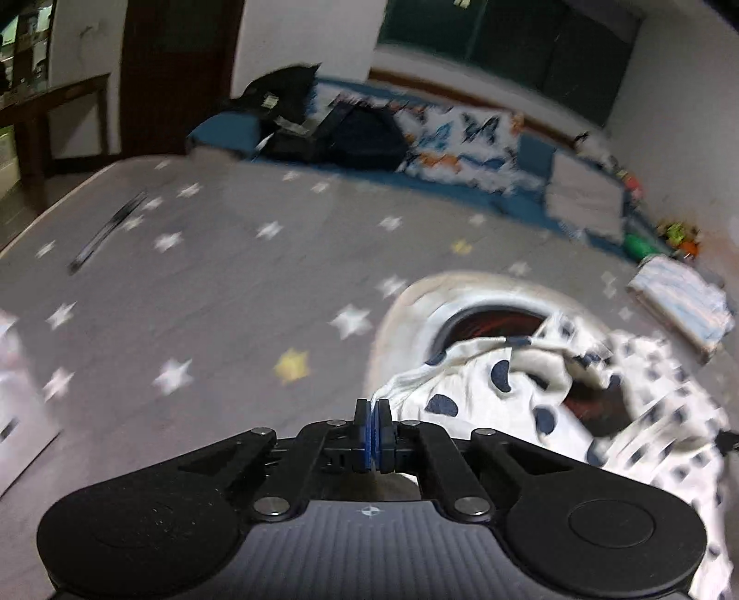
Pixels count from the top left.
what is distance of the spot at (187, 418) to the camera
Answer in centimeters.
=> 16.1
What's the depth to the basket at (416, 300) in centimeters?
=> 28.3
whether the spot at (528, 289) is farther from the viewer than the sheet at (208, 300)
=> yep
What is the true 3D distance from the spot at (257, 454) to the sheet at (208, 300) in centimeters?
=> 17.7
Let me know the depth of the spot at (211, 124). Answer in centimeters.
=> 100.3
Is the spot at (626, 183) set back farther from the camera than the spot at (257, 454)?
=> yep
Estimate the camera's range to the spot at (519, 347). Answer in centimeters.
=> 21.6
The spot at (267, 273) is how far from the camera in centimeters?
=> 26.4
